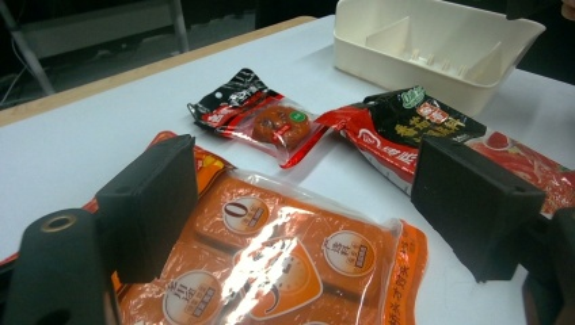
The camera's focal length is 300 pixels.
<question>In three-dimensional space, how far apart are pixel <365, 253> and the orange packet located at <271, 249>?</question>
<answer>6.4 centimeters</answer>
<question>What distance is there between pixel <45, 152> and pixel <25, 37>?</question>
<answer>143.2 centimeters</answer>
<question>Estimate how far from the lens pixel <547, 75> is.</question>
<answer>51.3 centimeters</answer>
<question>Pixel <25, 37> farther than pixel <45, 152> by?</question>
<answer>97.9 centimeters</answer>
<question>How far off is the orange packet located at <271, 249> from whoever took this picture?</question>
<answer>20.1 centimeters</answer>
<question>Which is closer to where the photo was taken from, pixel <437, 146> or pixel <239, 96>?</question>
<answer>pixel <437, 146></answer>
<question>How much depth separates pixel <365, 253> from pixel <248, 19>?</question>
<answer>235.4 centimeters</answer>
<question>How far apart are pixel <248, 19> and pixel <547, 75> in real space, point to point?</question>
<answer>244.8 centimeters</answer>
